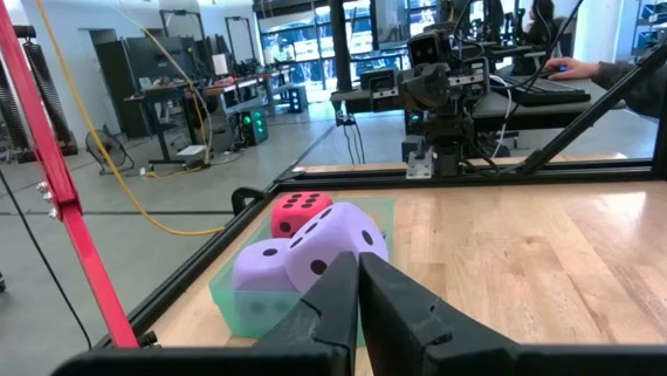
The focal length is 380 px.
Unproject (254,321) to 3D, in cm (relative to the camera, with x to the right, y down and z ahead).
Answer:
(-8.4, 14.2, 39.7)

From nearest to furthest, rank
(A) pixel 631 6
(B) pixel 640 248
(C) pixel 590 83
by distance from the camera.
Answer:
1. (B) pixel 640 248
2. (C) pixel 590 83
3. (A) pixel 631 6

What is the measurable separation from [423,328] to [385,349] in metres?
0.017

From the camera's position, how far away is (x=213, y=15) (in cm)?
528.2

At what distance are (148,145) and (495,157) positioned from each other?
5121mm

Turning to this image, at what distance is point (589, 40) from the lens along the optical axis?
5063mm

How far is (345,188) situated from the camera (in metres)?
0.814

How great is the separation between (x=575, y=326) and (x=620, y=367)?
1.404 ft

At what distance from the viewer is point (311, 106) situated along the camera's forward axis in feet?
17.689

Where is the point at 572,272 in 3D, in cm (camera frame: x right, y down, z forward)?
(29.1, 10.3, 46.5)

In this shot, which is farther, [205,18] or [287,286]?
[205,18]

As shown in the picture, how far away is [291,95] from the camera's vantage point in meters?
5.306

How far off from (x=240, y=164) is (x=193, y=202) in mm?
957

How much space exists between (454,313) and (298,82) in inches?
216.90

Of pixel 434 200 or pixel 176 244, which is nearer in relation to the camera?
pixel 434 200

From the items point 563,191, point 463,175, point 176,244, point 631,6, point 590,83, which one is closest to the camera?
point 563,191

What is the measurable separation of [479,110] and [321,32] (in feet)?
14.299

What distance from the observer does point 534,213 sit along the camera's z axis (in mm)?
616

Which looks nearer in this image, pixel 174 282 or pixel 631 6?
pixel 174 282

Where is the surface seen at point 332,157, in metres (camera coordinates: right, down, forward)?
(-0.010, -0.290, 3.651)

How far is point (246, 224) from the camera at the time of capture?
0.698 metres

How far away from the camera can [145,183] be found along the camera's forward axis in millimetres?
3892

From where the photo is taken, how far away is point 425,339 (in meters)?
0.060
